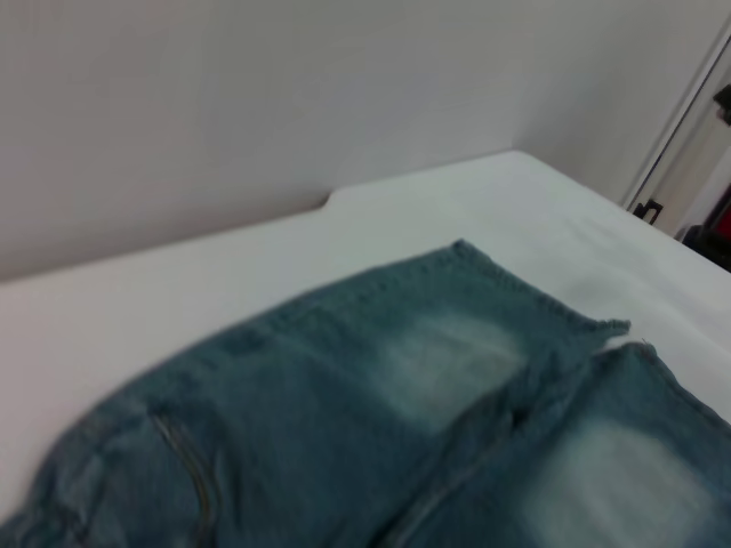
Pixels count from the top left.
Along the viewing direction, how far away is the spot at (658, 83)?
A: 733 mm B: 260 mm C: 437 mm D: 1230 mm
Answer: D
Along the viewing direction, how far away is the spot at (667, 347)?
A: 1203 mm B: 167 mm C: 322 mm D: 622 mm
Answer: D
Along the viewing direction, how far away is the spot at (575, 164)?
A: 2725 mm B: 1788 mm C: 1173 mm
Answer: C
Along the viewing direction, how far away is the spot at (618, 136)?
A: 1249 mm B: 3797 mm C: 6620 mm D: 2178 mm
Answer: A
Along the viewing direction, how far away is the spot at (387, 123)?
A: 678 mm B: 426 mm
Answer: A
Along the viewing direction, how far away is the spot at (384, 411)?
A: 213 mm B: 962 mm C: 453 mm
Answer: C
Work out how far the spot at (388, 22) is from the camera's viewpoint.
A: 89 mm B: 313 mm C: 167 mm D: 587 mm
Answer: D
